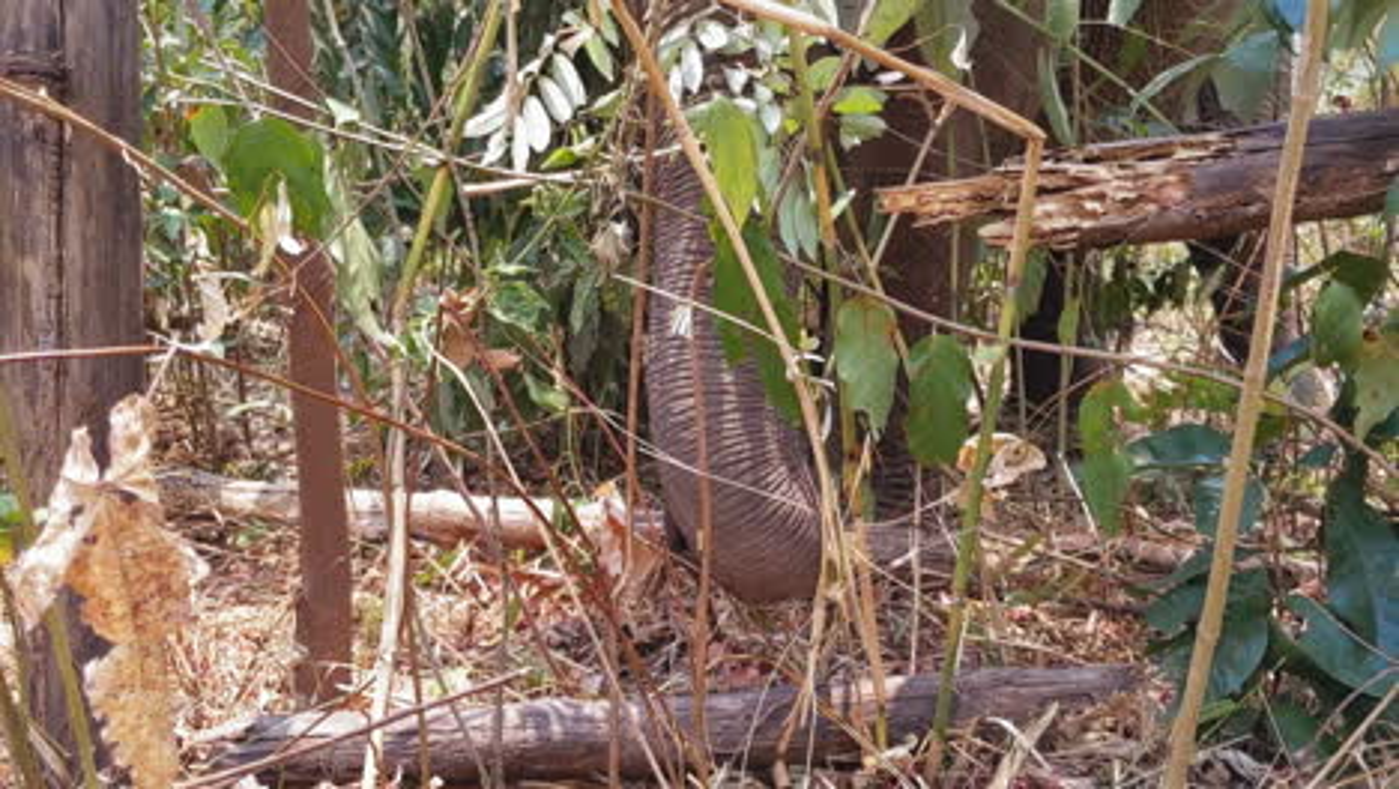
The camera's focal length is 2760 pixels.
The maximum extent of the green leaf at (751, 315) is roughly 0.3 metres.
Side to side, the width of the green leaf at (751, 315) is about 0.1 metres.
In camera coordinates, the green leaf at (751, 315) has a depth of 3.5 metres.
